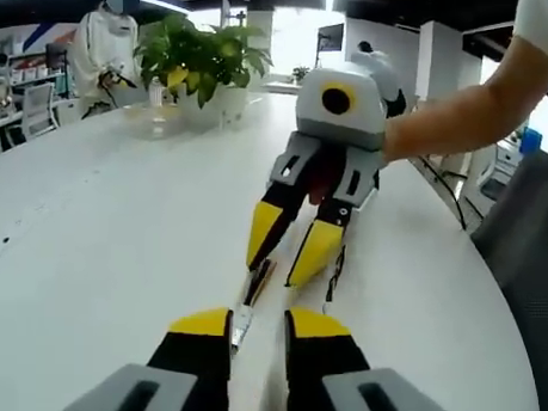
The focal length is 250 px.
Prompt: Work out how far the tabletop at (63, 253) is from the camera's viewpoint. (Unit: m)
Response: Its depth is about 0.189 metres.

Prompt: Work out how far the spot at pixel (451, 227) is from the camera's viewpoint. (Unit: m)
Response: Its depth is about 0.304 metres.

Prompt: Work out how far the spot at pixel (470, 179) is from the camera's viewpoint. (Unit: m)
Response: Its depth is about 2.393 metres.

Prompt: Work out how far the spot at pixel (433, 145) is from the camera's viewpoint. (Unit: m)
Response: Its depth is about 0.258 metres.

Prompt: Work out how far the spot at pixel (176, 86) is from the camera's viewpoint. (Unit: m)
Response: Its depth is about 0.529 metres.

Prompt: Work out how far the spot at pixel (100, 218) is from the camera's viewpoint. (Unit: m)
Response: Its depth is about 0.252 metres.

